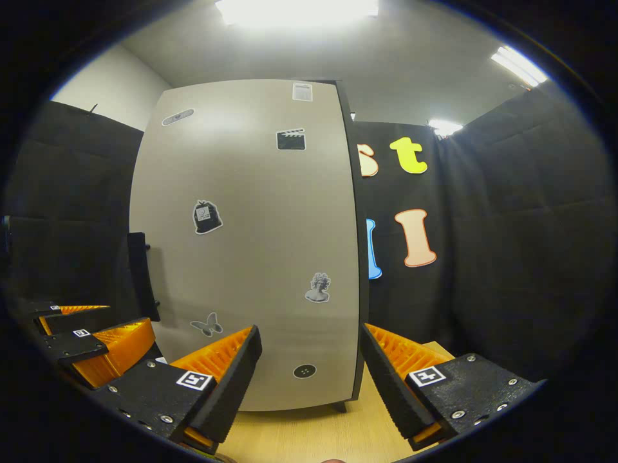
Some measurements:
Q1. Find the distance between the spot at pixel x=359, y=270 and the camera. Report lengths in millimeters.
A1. 314 millimeters

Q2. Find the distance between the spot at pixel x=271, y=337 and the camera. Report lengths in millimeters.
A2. 272 millimeters

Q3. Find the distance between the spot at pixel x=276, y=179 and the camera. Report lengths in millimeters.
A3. 284 millimeters

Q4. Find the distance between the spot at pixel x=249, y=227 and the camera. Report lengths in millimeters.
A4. 271 millimeters

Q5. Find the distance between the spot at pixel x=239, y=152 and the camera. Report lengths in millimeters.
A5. 270 millimeters

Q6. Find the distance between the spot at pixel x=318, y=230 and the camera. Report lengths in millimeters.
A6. 298 millimeters

